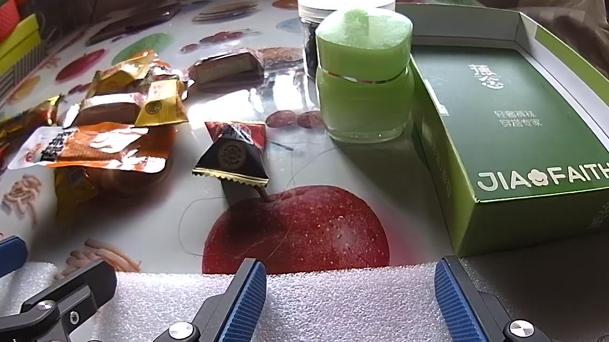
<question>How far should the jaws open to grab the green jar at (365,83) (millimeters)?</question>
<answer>Approximately 50 mm.</answer>
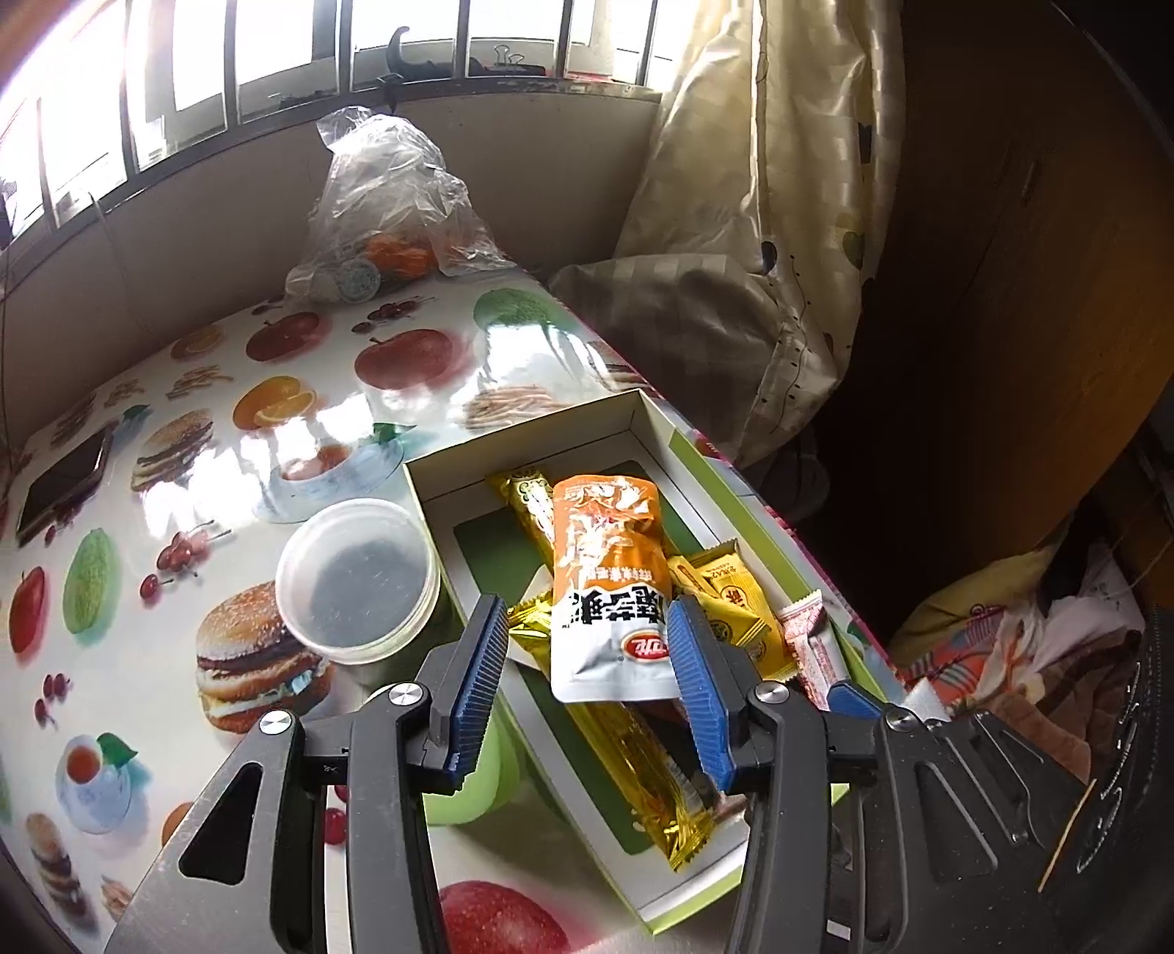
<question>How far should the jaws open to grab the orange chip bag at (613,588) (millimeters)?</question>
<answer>Approximately 49 mm.</answer>
